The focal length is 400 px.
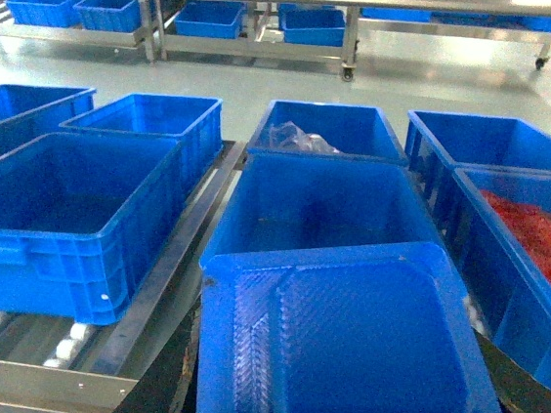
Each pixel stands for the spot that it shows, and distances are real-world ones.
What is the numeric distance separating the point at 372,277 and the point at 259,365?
2.4 cm

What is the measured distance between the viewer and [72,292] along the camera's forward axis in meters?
0.565

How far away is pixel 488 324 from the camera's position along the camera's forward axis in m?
0.624

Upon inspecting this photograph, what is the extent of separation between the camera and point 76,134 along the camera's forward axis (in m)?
0.908

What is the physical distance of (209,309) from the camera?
66 mm

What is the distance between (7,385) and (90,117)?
0.723 meters

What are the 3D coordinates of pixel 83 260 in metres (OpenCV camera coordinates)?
(-0.261, 0.073, 0.536)

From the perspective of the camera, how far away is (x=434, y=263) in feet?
0.227

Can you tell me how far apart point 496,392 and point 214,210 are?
2.918ft

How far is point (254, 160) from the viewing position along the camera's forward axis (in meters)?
0.809

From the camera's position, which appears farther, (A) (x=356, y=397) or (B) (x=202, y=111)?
(B) (x=202, y=111)

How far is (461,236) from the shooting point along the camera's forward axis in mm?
756

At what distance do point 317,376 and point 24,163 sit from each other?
92.6cm

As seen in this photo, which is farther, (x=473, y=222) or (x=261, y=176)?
(x=261, y=176)

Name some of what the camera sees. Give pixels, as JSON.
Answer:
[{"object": "empty blue bin", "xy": [318, 206]}]

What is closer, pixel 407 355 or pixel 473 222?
pixel 407 355

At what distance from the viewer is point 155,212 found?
2.436 feet

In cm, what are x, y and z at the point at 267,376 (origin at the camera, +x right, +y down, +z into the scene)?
(-0.1, 2.6, 6.1)
